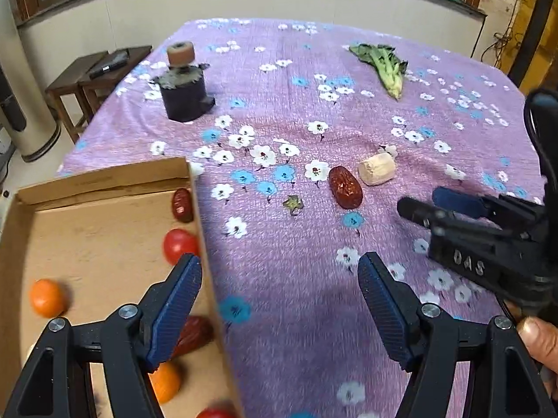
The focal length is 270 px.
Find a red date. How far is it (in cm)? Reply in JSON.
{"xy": [345, 187], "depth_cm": 23.7}
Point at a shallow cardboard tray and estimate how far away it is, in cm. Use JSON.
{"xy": [104, 179], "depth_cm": 21.2}
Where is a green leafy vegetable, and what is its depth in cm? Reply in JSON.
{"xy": [385, 67], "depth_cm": 40.3}
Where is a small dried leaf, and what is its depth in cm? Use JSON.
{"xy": [294, 204], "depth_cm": 24.7}
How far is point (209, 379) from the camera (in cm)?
14.9
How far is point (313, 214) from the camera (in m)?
0.243
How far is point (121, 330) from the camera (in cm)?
6.3
